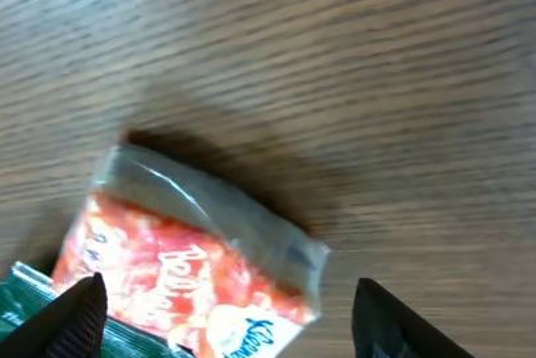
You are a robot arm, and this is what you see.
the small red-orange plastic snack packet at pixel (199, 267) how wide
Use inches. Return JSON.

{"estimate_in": 1.9}

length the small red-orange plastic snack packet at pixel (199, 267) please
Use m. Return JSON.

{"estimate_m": 0.068}

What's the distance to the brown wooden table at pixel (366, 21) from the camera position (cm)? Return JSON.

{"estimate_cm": 9.6}

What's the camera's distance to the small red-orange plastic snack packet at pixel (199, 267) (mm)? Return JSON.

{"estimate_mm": 114}

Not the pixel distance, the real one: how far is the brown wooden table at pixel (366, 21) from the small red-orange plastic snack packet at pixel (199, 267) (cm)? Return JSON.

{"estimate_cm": 7.4}

